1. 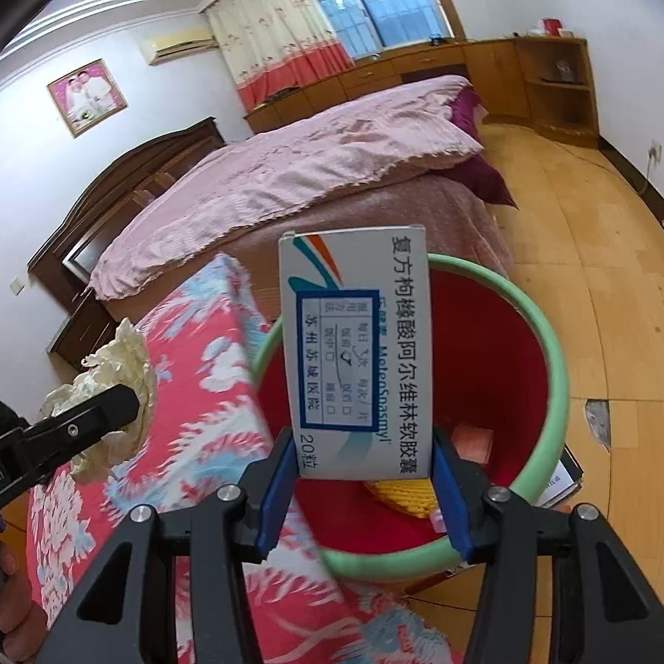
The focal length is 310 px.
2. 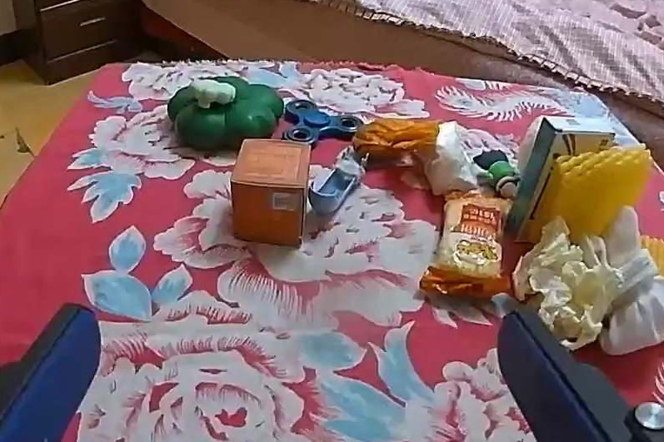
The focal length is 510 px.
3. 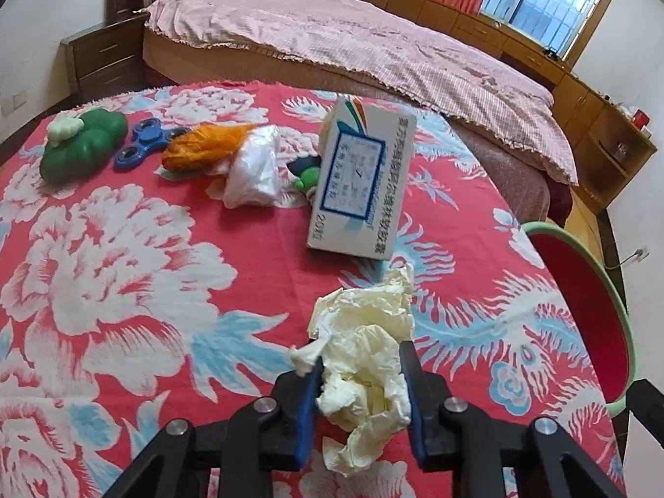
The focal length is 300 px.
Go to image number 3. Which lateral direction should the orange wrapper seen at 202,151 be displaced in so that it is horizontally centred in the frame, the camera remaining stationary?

right

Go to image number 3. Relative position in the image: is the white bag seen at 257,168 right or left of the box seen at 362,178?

left

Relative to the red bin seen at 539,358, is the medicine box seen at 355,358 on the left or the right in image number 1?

left

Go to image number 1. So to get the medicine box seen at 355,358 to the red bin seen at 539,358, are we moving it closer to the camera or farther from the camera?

farther

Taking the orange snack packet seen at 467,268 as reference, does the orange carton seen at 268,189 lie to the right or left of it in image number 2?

left

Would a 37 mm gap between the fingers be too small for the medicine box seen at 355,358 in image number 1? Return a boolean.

true

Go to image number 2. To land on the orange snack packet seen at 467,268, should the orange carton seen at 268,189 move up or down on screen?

down

